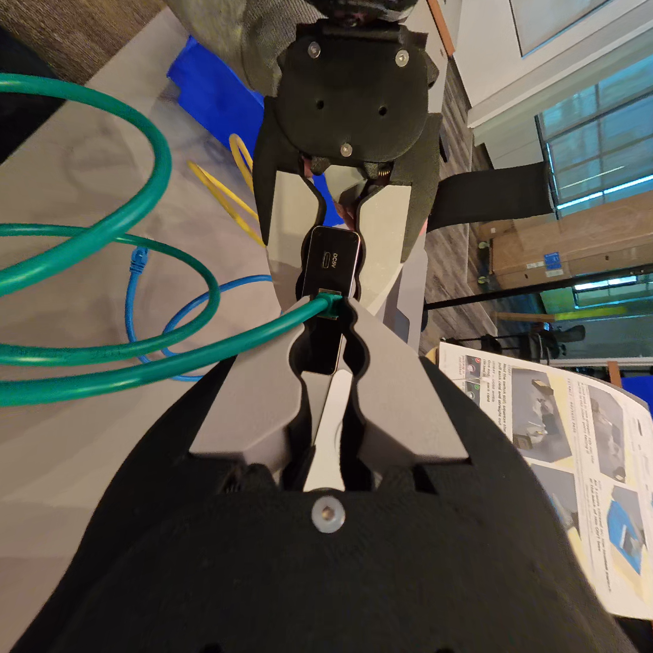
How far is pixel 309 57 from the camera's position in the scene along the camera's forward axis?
12.7 cm

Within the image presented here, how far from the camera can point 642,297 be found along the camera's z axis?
162.82 inches

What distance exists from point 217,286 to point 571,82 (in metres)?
5.74

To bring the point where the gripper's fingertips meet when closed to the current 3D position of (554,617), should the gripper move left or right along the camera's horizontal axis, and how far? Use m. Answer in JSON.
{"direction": "right", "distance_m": 0.032}

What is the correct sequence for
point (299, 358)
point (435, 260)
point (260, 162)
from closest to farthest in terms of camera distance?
point (299, 358), point (260, 162), point (435, 260)

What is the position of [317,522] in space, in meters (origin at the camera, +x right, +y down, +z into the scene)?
(-0.002, 0.036, 0.050)

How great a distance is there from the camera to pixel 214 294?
0.540ft

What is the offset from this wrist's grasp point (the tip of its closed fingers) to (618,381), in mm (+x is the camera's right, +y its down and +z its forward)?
(1295, 258, 1062)

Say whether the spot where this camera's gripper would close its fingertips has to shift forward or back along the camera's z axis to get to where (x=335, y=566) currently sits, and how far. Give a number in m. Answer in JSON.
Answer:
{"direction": "back", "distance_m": 0.109}

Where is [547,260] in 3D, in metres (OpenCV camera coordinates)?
(2.527, -0.758, 3.139)

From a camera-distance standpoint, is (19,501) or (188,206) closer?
(19,501)

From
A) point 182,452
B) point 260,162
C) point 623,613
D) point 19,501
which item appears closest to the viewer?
point 182,452

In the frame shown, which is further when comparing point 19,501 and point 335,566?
point 19,501

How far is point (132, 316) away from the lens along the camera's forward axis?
0.916 feet

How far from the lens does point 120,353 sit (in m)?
0.10

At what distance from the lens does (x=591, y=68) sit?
3466 millimetres

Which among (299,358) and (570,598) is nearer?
(570,598)

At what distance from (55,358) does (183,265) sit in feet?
0.91

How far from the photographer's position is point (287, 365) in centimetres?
8.9

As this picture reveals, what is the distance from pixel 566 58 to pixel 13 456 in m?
5.89

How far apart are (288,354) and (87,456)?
0.28 m

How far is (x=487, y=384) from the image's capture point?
0.41 metres

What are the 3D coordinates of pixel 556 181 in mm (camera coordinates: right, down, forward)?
(4133, -2608, 4914)

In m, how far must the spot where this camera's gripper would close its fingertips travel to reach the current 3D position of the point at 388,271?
0.04

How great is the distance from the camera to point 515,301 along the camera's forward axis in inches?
183.03

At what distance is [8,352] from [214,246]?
1.034 feet

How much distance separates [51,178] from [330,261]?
29.9 centimetres
